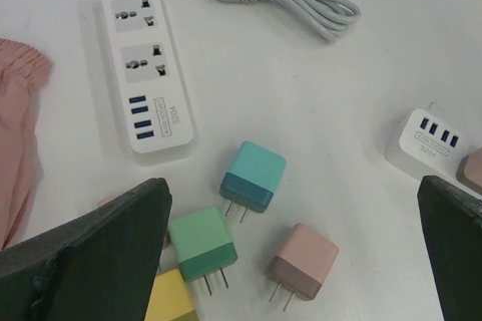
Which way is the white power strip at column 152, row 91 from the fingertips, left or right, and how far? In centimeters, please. left: 11
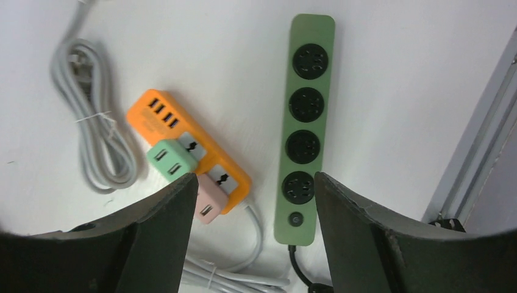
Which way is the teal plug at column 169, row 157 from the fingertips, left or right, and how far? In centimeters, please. left: 8
